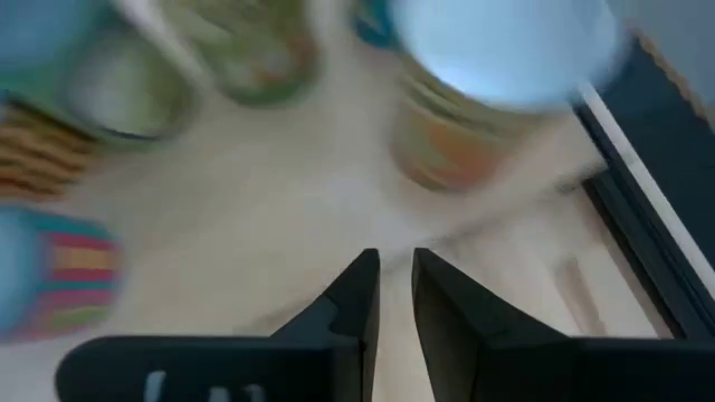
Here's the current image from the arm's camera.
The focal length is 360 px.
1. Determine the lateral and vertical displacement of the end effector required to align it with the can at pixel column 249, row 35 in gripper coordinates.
5.9 cm left, 6.9 cm up
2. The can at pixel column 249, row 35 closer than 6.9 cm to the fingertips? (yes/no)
no
